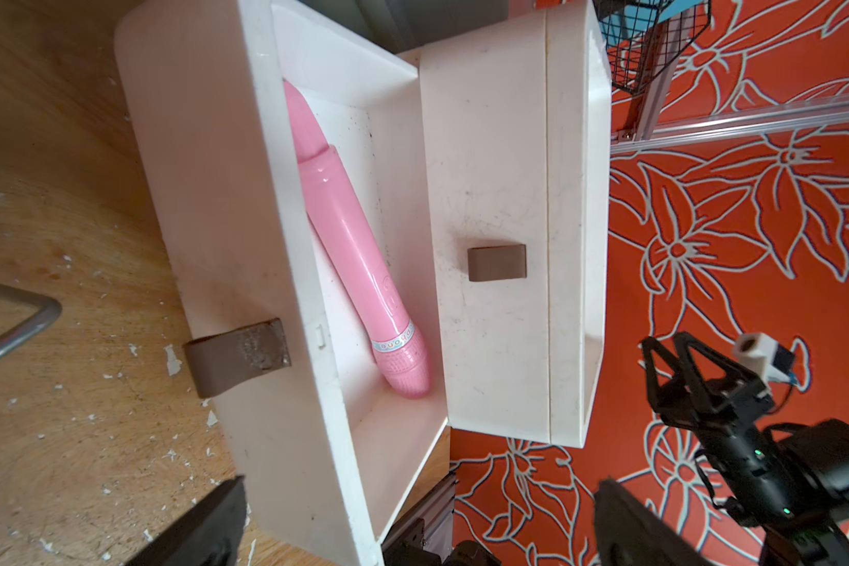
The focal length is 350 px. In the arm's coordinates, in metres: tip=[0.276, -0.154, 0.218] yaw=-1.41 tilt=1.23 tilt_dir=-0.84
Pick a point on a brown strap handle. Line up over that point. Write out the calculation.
Brown strap handle: at (241, 356)
Where the gripper would land: (44, 418)
Offset right in the image ≈ 0.009 m
Offset up in the image ≈ 0.032 m
Image right, in the arm's axes = (cos(yaw), sin(yaw)) = (cos(-1.41), sin(-1.41)) = (0.160, -0.987)
Image up, in the arm's axes = (-sin(yaw), cos(yaw)) = (0.987, 0.160)
Move = offset right · image right + offset up · image up = 0.009 · (0.160, -0.987) + 0.032 · (0.987, 0.160) = (0.033, -0.004) m
Target = tip + move = (0.276, -0.154) + (0.033, -0.004) = (0.309, -0.158) m
Distance to move = √(0.033² + (-0.004)²) = 0.033 m
Lined up already (within 0.02 m)? 0.033 ≥ 0.02, so no
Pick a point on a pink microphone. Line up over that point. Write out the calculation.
Pink microphone: at (359, 256)
Where the gripper would land: (44, 418)
Offset right in the image ≈ 0.108 m
Offset up in the image ≈ 0.086 m
Image right, in the arm's axes = (cos(yaw), sin(yaw)) = (cos(-1.41), sin(-1.41)) = (0.160, -0.987)
Image up, in the arm's axes = (-sin(yaw), cos(yaw)) = (0.987, 0.160)
Move = offset right · image right + offset up · image up = 0.108 · (0.160, -0.987) + 0.086 · (0.987, 0.160) = (0.102, -0.093) m
Target = tip + move = (0.276, -0.154) + (0.102, -0.093) = (0.378, -0.247) m
Distance to move = √(0.102² + (-0.093)²) = 0.138 m
Lined up already (within 0.02 m)? 0.138 ≥ 0.02, so no
